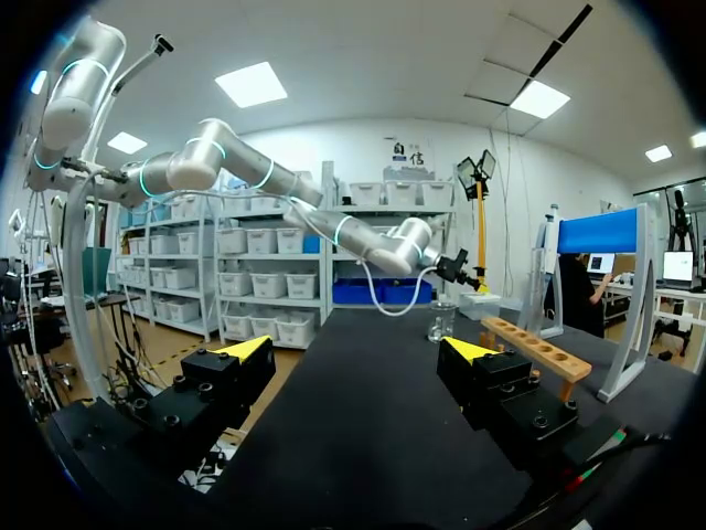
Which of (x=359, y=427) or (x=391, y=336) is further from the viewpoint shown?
(x=391, y=336)

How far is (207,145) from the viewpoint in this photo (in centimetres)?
42.8

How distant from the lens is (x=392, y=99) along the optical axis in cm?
211.4

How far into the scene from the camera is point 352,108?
232.0 cm

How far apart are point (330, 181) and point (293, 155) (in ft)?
3.144

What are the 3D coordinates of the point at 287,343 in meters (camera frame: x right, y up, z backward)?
(-0.659, -0.806, -2.012)

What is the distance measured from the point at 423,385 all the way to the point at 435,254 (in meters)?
0.482

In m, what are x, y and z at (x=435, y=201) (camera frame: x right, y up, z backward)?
(0.692, 0.503, -1.964)

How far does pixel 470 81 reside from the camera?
1594 millimetres

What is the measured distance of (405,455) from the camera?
0.166m

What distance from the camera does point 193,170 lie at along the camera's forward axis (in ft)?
1.369

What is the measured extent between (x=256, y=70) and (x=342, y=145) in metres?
1.362

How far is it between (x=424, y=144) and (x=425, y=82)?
814 millimetres

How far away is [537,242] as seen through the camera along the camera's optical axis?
40.6cm

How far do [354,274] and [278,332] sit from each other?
1024 millimetres

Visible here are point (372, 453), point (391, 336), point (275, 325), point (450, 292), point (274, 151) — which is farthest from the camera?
point (274, 151)

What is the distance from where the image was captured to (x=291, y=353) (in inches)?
80.85

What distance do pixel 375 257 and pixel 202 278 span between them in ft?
7.377

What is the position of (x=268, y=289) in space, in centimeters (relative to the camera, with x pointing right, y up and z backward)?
(-83.0, -29.8, -205.1)

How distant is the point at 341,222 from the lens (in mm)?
662

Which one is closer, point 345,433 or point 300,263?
point 345,433

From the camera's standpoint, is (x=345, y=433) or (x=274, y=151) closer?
(x=345, y=433)

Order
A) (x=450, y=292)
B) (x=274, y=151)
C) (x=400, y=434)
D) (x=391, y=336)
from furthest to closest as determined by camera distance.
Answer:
(x=274, y=151) > (x=450, y=292) > (x=391, y=336) > (x=400, y=434)
